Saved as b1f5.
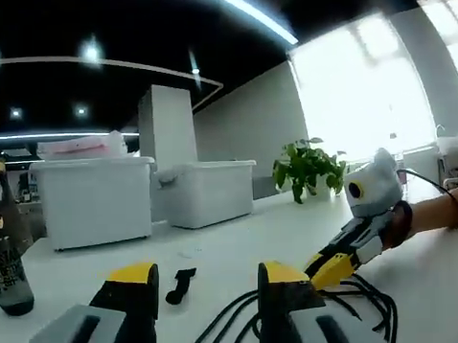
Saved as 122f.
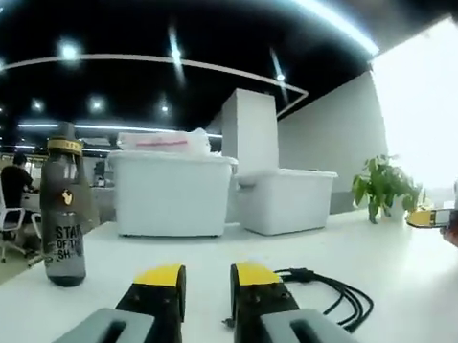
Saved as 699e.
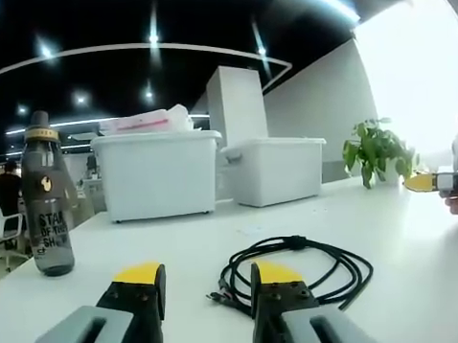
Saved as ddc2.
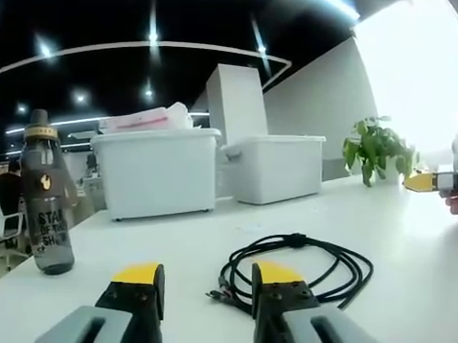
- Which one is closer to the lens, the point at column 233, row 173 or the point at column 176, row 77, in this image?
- the point at column 233, row 173
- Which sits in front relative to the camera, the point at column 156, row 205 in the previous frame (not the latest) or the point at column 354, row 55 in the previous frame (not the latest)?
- the point at column 156, row 205 in the previous frame (not the latest)
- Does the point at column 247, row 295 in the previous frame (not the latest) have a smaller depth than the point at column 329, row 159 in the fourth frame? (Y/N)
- Y
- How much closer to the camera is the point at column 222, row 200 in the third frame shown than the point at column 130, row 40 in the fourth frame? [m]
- 1.20 metres
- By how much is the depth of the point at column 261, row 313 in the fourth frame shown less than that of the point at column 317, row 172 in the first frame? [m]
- 0.86 metres
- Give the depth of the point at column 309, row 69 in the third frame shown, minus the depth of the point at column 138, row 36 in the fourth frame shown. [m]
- 0.83 metres
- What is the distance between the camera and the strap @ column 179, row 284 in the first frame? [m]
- approximately 0.27 metres
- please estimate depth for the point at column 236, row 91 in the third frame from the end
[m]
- approximately 3.03 metres
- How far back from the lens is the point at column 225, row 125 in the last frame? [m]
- approximately 2.83 metres
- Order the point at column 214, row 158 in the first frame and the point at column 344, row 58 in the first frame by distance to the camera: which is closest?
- the point at column 344, row 58 in the first frame
